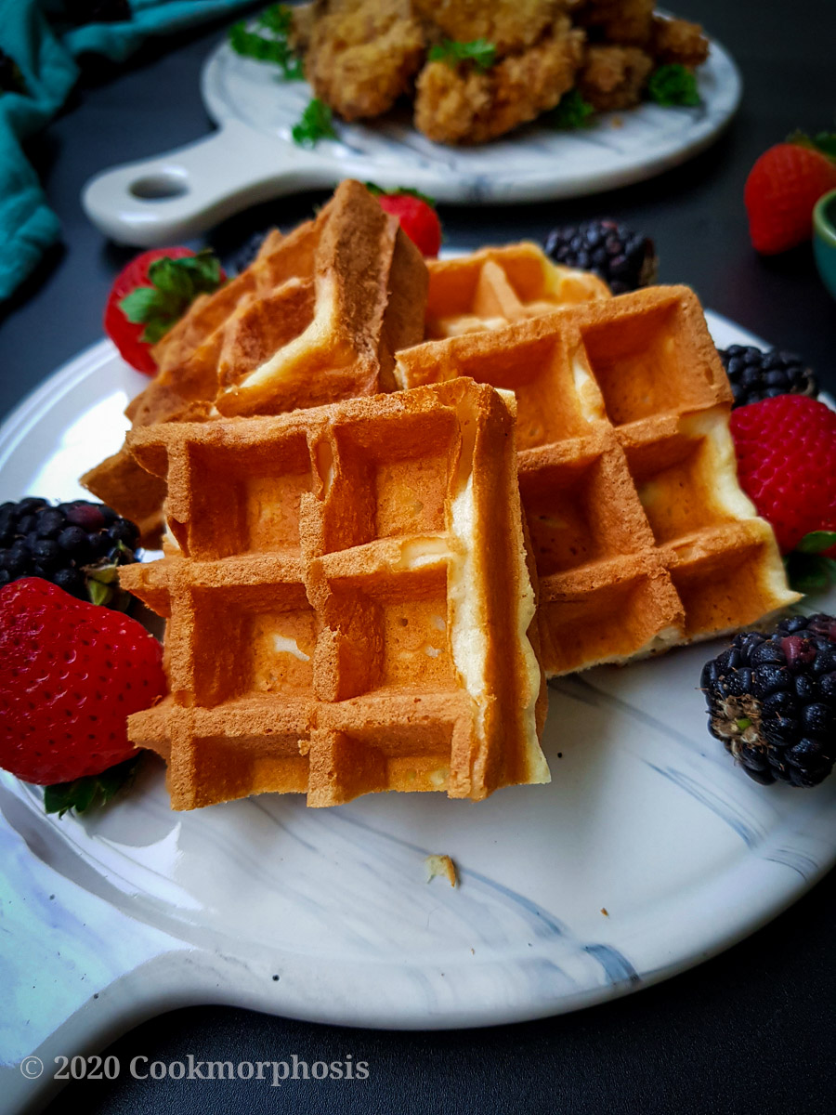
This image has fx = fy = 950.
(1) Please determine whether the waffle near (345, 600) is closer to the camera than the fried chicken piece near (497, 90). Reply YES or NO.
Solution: YES
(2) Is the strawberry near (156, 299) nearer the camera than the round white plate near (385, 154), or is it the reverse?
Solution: the strawberry
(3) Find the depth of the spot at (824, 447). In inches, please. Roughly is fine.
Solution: 8 in
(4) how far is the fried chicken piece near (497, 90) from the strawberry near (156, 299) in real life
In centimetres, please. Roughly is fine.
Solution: 15 cm
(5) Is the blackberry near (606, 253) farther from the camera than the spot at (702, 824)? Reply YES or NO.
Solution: YES
